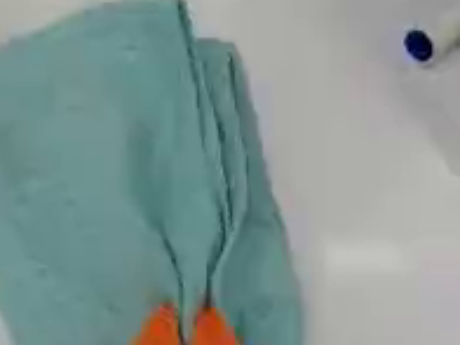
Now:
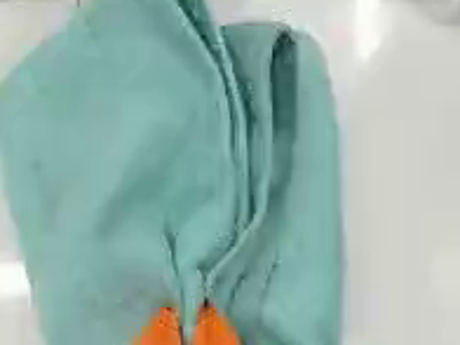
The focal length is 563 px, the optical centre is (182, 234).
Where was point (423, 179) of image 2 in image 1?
hidden
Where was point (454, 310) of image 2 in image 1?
hidden
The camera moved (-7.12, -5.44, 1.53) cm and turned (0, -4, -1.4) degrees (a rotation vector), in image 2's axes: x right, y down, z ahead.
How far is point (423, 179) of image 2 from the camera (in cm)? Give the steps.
Match in image 1: hidden, so can't triangulate
Depth ≈ 24.4 cm
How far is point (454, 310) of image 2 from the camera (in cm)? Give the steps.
Match in image 1: hidden, so can't triangulate
Depth ≈ 23.4 cm
